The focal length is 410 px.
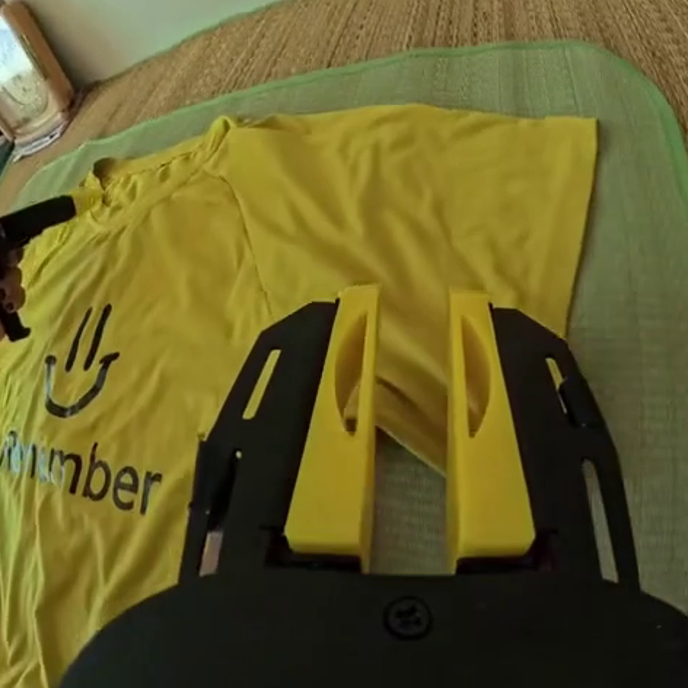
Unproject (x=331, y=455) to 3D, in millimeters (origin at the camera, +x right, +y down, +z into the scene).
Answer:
(-3, 21, 76)

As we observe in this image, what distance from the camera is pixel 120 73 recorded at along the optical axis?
0.69 metres

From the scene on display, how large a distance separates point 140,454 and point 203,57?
577 mm

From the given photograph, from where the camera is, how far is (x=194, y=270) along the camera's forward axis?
0.33 metres

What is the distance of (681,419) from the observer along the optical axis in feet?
0.52

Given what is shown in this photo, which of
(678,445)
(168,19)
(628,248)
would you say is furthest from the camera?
(168,19)

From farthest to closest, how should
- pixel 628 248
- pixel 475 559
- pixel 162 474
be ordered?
1. pixel 162 474
2. pixel 628 248
3. pixel 475 559

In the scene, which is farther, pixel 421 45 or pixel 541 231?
pixel 421 45

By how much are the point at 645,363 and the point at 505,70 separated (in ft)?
0.89

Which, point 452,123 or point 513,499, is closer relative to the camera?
point 513,499

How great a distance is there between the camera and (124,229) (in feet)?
1.35

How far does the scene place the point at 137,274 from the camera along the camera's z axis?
1.211ft

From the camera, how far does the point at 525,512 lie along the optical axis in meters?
0.06

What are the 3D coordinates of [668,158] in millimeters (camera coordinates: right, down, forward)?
(217, -124, 200)

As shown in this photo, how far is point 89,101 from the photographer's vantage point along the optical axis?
0.70m

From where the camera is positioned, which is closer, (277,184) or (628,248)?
(628,248)

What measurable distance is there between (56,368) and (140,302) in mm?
131

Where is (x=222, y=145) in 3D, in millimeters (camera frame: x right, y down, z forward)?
(-133, -201, 389)

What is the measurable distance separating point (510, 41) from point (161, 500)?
48.5 cm

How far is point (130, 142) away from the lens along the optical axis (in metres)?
0.51

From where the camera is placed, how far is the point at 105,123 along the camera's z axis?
593 mm

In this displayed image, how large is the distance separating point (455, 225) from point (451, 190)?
2.9cm

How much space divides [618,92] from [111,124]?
0.72 meters
